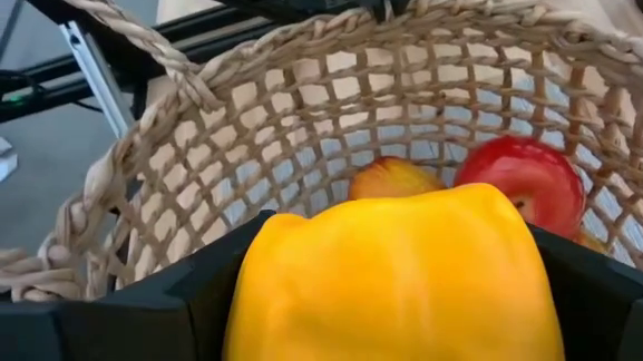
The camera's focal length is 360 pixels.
The gripper is over the yellow pepper near <395, 279> and must go to the red apple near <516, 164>. Which way across the image should it move, left or right?
A. left
B. right
Answer: B. right
From the camera's view, to which side is the gripper displaced from the red apple, left or right?
A. left
B. right
Answer: A. left
If the yellow pepper near <395, 279> and the red apple were towed in a line straight toward the camera, would the yellow pepper near <395, 279> be in front?
A. no
B. yes
Answer: B. yes
If a ripple spread out evenly in all directions from the camera, which object would it pass second, the red apple or the yellow pepper near <395, 279>?
A. the red apple
B. the yellow pepper
Answer: A. the red apple
Counting pixel rows from the top of the image, which of the red apple or the yellow pepper near <395, 279> has the higher row index?
A. the yellow pepper
B. the red apple
Answer: A. the yellow pepper
